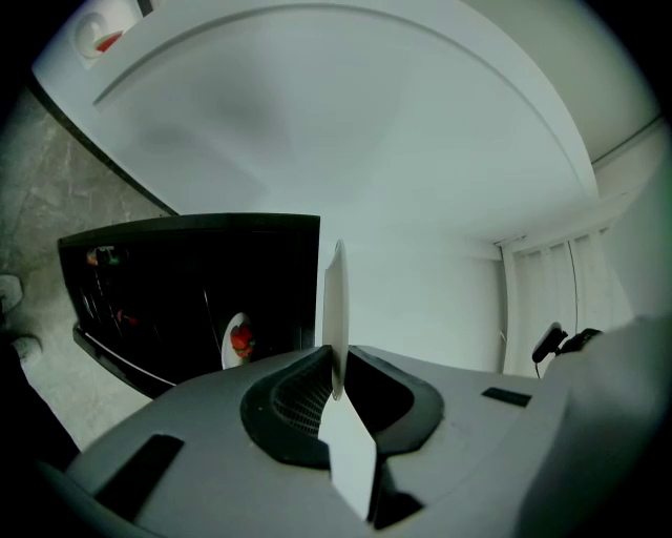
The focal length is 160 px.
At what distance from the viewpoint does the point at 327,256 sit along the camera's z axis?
972mm

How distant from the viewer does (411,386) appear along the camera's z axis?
2.18 inches

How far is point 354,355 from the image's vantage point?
95 mm

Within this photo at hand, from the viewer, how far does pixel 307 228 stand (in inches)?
6.99

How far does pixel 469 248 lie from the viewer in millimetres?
1178

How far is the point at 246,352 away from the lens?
11.49 inches
